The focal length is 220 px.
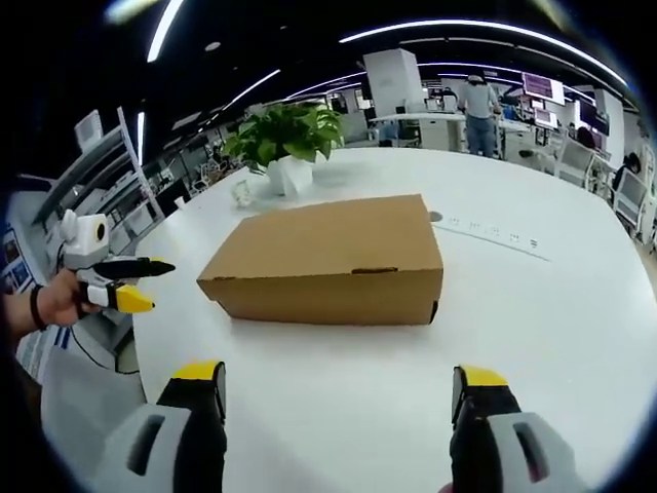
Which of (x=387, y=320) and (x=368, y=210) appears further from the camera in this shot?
(x=368, y=210)

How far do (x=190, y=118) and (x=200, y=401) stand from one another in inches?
259.32

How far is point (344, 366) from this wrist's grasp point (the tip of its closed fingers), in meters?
0.104

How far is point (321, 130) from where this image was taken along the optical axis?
1.711 ft

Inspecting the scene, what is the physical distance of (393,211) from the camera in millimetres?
259

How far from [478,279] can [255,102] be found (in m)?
6.898

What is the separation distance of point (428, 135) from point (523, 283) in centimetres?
297.8

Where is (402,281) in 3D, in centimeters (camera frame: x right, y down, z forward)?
(5.8, 1.5, 18.8)

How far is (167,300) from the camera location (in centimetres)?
38.7

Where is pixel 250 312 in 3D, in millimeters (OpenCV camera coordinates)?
(-121, 66, 280)

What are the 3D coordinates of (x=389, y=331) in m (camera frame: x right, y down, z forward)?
(0.060, 0.076, 0.237)

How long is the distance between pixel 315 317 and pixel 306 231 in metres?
0.107

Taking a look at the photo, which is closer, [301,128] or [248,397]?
[248,397]

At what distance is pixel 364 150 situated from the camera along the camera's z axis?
3.171ft

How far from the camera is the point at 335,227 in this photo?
25.8 cm

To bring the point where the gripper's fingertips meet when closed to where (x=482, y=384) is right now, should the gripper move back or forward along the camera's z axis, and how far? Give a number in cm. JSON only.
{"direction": "back", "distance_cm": 6.3}

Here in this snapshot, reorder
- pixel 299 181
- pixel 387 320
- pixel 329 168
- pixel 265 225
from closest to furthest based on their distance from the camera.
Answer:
pixel 387 320, pixel 265 225, pixel 299 181, pixel 329 168

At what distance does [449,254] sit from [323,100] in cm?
635.2

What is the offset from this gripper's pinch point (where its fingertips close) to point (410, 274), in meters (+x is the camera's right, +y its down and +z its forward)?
(0.051, -0.047, 0.053)

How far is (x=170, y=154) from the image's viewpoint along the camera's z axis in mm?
3989

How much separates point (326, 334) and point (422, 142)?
3136mm

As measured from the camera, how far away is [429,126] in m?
2.287

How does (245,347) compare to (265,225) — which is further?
(265,225)

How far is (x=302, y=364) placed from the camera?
22.9 cm

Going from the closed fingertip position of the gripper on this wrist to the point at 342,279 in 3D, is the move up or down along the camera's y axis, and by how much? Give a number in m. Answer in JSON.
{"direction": "up", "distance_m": 0.042}

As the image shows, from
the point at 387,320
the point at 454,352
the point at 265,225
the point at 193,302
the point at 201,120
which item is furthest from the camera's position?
the point at 201,120

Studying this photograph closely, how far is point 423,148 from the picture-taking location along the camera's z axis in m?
2.574
